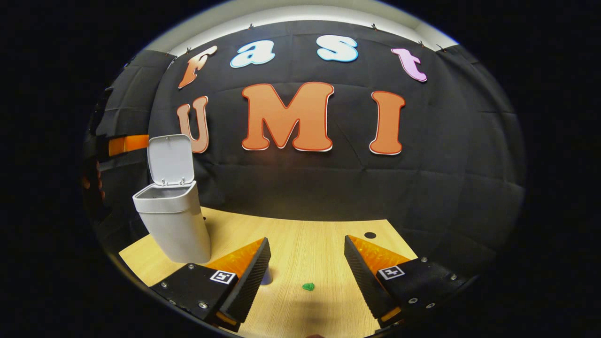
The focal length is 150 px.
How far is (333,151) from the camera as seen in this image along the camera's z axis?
538 millimetres

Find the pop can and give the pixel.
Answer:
[266, 277]

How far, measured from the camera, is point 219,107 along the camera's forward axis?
0.528m

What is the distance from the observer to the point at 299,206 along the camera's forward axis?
25.24 inches

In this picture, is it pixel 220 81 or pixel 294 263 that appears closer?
pixel 294 263

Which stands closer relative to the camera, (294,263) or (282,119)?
(294,263)

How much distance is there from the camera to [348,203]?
0.614 metres

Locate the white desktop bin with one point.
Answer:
[171,225]

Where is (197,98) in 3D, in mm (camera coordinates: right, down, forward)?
(-513, -422, 527)

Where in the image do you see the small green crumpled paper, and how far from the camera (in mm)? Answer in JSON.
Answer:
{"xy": [308, 286], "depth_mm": 296}

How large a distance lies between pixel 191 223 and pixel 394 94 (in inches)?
35.28

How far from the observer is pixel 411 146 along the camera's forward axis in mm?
503

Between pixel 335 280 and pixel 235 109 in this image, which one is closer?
pixel 335 280

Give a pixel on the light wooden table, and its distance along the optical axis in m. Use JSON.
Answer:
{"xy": [305, 230], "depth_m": 0.598}

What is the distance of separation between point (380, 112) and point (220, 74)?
2.430ft

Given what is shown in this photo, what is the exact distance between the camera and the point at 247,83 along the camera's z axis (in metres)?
0.492

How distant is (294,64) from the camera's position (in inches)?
17.90

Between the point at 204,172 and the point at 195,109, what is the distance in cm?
35.7

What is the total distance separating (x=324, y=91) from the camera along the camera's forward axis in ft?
1.548

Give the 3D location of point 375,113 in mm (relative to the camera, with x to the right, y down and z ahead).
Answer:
(286, -257, 483)

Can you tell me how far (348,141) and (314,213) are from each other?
1.250 feet
